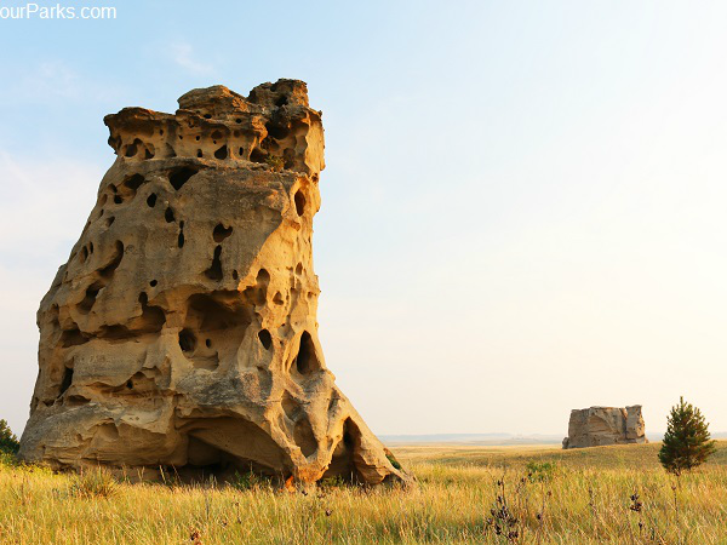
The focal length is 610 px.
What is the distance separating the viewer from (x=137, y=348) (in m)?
16.7

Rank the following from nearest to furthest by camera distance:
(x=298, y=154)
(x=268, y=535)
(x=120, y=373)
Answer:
(x=268, y=535) < (x=120, y=373) < (x=298, y=154)

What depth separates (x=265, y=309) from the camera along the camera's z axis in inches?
657

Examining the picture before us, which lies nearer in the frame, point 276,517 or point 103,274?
point 276,517

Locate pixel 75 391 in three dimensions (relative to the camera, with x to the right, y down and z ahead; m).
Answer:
(-7.63, 3.16, 16.12)

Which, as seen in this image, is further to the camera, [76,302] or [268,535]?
[76,302]

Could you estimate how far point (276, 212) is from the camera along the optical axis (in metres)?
17.0

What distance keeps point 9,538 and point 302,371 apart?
11.9m

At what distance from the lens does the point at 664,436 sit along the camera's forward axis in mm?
27902

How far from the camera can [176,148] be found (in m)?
18.5

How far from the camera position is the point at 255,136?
18871 mm

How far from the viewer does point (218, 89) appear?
1933cm

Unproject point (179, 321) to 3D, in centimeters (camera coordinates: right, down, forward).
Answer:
(-500, 133, 1662)

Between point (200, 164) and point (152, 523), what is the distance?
12.2m

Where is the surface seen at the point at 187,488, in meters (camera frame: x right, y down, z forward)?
(-4.16, 5.10, 14.41)

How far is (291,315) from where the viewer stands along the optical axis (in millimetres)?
17679

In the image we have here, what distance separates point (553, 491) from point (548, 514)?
2.38 metres

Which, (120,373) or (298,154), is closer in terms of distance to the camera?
(120,373)

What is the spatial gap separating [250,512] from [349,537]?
181 centimetres

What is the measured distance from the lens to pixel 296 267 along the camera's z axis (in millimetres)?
18321

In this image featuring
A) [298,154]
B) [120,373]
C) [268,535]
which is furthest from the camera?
[298,154]

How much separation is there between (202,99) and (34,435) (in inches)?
428

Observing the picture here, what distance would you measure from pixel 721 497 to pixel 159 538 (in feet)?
26.8
